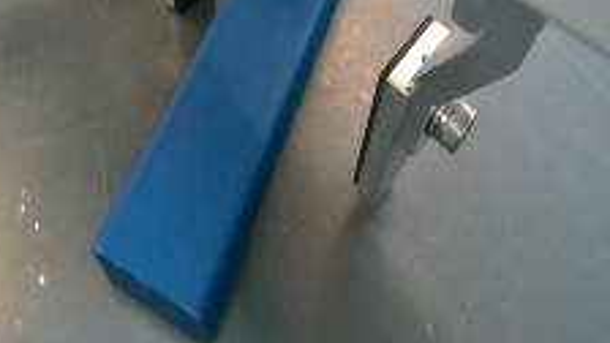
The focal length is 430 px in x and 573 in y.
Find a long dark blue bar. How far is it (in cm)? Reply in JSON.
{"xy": [175, 238], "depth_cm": 10.8}
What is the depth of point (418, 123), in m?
0.110
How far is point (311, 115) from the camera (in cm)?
15.0
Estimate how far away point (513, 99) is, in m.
0.155
